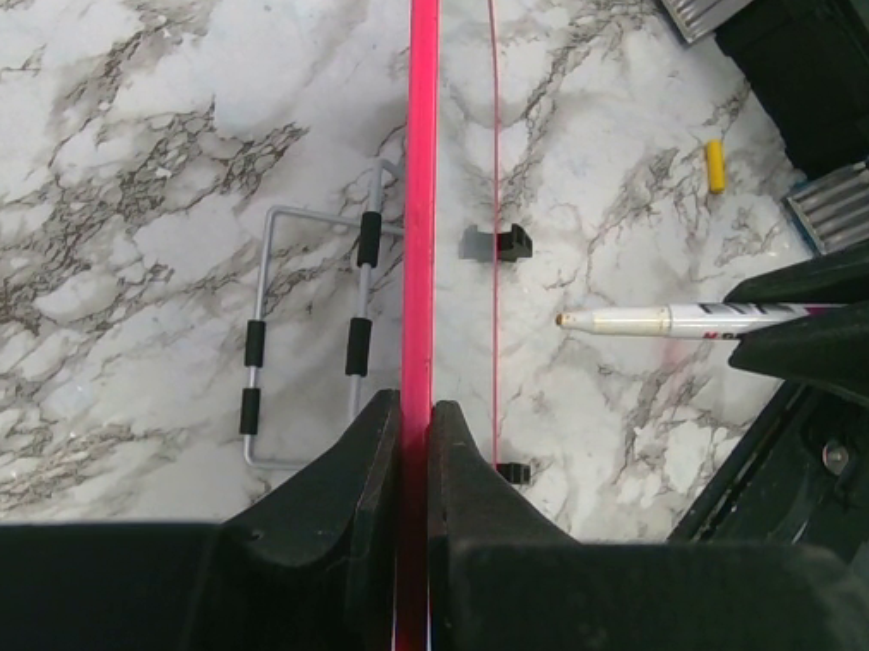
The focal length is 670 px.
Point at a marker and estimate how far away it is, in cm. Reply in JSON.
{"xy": [720, 320], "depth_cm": 18.1}
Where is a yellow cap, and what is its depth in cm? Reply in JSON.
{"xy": [717, 162], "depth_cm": 55.7}
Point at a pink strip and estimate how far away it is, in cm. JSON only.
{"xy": [414, 423], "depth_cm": 12.7}
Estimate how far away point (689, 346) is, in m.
0.523
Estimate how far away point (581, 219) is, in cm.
49.9
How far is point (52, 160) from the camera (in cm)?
35.7
